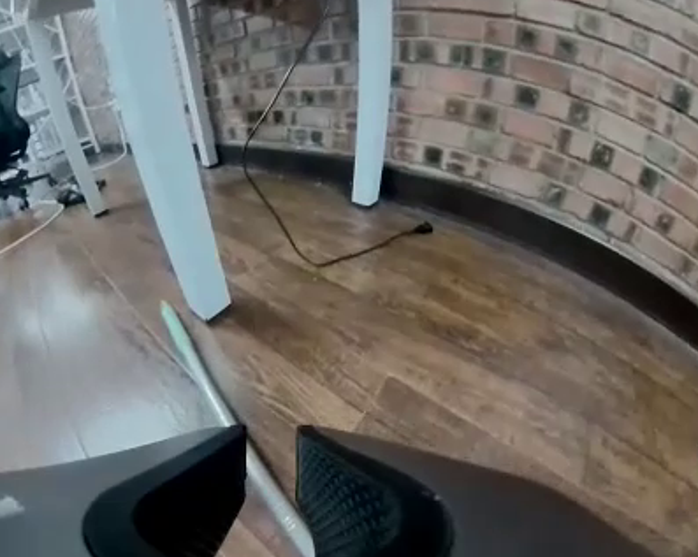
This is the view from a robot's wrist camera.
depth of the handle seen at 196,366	28.4 centimetres
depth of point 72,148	47.9 centimetres
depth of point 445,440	27.1 centimetres
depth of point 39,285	35.1 centimetres
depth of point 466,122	56.1 centimetres
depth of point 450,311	43.3 centimetres
